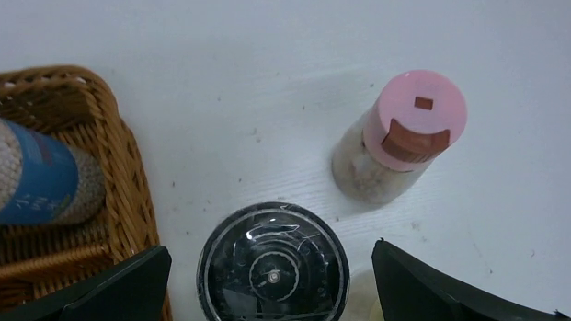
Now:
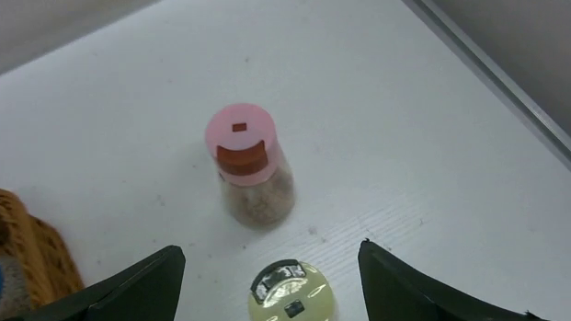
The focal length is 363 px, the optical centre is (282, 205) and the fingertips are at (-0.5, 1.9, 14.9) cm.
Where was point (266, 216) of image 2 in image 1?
[374, 194]
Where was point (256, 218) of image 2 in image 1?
[362, 192]
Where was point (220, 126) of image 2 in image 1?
[400, 93]
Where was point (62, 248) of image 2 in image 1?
[138, 158]
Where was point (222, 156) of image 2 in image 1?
[393, 133]
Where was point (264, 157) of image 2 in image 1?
[437, 152]
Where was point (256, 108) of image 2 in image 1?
[451, 88]
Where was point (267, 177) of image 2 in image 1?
[417, 169]
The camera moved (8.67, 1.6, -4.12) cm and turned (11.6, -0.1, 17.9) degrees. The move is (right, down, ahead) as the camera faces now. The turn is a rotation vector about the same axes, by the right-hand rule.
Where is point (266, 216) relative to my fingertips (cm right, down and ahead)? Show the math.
In image 1: (374, 194)
Lens distortion: small
Corrected for the turn = (374, 194) rotated by (-11.6, 0.1, -17.9) degrees = (379, 239)
Shift in x = 379 - 266 = 113 px
Pixels from centre = 379 - 282 = 97 px
Depth = (focal length * move right - pixels from centre * move ahead) / shift = (363 * 8.67 - 97 * (-4.12)) / 113 = (3147.21 - (-399.64)) / 113 = 3546.85 / 113 = 31.4 cm
Right of the camera = (x - centre x) * depth / focal length = (266 - 282) * 31.4 / 363 = -1.4 cm
Down from the camera = (y - centre y) * depth / focal length = (216 - 205) * 31.4 / 363 = 1.0 cm
Offset = (right, down, depth) - fingertips = (-1.4, 1.0, 31.4) - (-0.5, 1.9, 14.9) = (-0.9, -0.9, 16.5) cm
Between the fingers? no
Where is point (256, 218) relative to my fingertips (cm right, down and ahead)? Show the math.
In image 1: (362, 192)
Lens distortion: small
Corrected for the turn = (362, 192) rotated by (-11.6, 0.1, -17.9) degrees = (367, 240)
Shift in x = 367 - 256 = 111 px
Pixels from centre = 367 - 282 = 85 px
Depth = (focal length * move right - pixels from centre * move ahead) / shift = (363 * 8.67 - 85 * (-4.12)) / 111 = (3147.21 - (-350.2)) / 111 = 3497.41 / 111 = 31.5 cm
Right of the camera = (x - centre x) * depth / focal length = (256 - 282) * 31.5 / 363 = -2.3 cm
Down from the camera = (y - centre y) * depth / focal length = (218 - 205) * 31.5 / 363 = 1.1 cm
Offset = (right, down, depth) - fingertips = (-2.3, 1.1, 31.5) - (-0.5, 1.9, 14.9) = (-1.8, -0.8, 16.6) cm
Between the fingers? no
